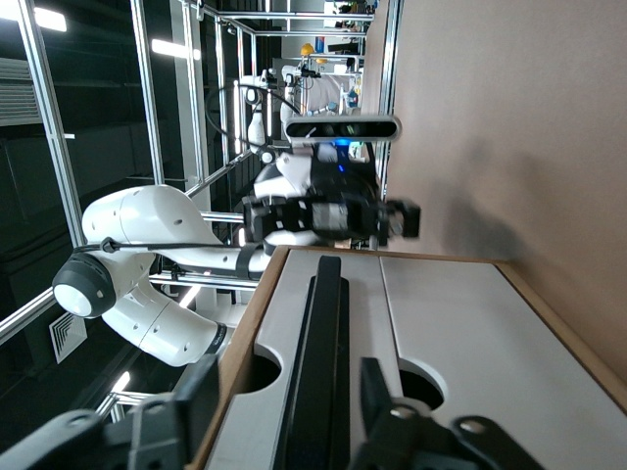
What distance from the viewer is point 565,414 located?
0.165 meters

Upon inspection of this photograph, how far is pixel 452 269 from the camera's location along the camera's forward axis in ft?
0.953

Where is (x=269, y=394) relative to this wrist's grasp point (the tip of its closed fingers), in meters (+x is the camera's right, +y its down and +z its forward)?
(-0.010, 0.010, 0.004)

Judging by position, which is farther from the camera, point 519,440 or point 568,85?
point 568,85

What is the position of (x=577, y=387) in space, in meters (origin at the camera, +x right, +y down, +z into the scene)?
(0.126, 0.073, 0.181)

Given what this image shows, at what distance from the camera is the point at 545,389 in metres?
0.178

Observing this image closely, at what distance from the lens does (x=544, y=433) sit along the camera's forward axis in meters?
0.156

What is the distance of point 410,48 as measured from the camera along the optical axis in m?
0.939

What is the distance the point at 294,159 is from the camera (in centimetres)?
37.6

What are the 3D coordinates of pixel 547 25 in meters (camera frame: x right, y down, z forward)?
(0.180, -0.164, 0.292)

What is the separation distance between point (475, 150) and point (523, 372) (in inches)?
12.44

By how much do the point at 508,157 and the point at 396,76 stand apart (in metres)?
0.989

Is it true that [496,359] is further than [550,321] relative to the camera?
No

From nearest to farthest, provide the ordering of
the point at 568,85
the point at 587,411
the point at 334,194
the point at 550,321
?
the point at 587,411
the point at 550,321
the point at 568,85
the point at 334,194

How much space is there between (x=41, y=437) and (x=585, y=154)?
29.7 cm

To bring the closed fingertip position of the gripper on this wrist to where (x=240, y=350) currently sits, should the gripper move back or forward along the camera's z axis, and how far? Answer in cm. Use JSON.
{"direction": "forward", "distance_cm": 3.1}

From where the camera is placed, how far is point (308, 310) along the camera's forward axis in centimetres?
21.8

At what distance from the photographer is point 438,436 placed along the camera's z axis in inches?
4.27

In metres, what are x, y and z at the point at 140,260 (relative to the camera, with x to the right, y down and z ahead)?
(-0.267, 0.037, 0.576)

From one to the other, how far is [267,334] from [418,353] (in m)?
0.081

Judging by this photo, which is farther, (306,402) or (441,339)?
(441,339)

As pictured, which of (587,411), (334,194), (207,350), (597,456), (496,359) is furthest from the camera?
(207,350)

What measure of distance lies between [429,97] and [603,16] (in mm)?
492

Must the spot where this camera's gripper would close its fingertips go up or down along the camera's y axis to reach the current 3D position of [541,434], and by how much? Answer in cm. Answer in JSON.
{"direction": "down", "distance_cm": 2.2}

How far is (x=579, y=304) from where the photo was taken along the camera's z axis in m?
0.232

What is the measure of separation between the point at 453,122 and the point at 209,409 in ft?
1.695

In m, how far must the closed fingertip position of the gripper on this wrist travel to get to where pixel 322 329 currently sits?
0.035
